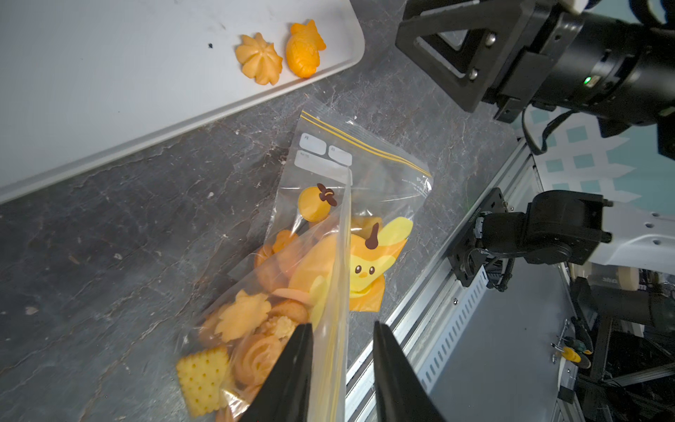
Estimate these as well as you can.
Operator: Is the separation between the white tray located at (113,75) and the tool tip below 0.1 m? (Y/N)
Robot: N.
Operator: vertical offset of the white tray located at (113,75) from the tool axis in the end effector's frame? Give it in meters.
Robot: The up/down move of the end effector in its own frame that lines it up with the white tray located at (113,75) is 0.089 m up.
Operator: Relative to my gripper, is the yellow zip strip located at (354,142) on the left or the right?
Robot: For the yellow zip strip located at (354,142), it's right.
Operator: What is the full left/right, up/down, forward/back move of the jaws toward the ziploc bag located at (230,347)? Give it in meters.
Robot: That's 0.080 m left, 0.076 m down and 0.047 m forward.
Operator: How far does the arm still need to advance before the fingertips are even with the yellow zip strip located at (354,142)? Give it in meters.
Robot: It's 0.211 m.
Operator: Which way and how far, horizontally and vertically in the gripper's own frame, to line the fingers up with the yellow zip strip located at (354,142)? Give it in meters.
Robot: The in-plane displacement from the gripper axis to the yellow zip strip located at (354,142) amounts to 0.017 m right and 0.025 m up.
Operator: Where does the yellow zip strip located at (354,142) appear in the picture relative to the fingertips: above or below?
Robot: The yellow zip strip located at (354,142) appears above the fingertips in the picture.
